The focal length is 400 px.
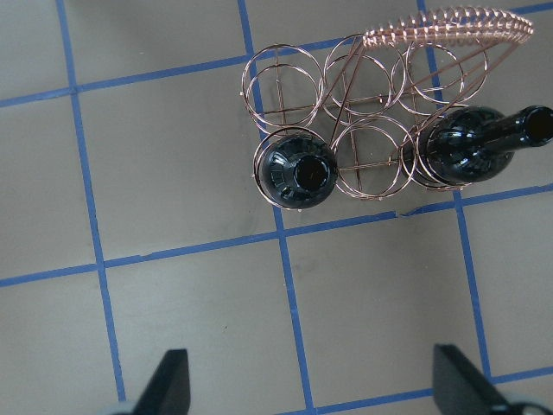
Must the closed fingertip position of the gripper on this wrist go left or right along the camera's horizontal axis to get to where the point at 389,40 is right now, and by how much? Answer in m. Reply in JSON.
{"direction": "right", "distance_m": 0.048}

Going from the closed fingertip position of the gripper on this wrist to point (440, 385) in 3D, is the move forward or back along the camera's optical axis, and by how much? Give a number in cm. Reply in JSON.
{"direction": "back", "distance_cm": 2.1}

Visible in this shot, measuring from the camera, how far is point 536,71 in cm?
53.1

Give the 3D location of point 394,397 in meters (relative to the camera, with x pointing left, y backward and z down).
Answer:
(-0.153, -0.529, 0.250)

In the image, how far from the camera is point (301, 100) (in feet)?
1.75

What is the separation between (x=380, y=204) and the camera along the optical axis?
53.2cm

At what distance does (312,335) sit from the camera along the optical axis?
20.91 inches

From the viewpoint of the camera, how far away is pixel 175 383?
12.7cm

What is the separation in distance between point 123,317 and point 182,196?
0.18m

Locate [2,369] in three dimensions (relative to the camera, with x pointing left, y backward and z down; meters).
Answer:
(0.372, -0.536, 0.218)

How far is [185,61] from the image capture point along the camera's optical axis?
0.54 m

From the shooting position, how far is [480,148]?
34.3cm

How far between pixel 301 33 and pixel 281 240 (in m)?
0.28

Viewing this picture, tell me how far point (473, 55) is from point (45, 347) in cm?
69.0

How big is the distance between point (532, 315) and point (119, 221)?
1.840ft

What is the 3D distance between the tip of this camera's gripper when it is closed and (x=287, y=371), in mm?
404

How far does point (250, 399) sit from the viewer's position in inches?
20.92

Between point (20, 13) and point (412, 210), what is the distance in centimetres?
59.1

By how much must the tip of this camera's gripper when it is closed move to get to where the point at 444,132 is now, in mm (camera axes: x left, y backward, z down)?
(-145, -220, -128)

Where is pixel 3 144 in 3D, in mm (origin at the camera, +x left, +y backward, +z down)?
(371, -539, -85)

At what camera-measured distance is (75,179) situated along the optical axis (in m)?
0.54

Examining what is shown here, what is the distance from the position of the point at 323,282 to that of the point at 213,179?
0.654 ft
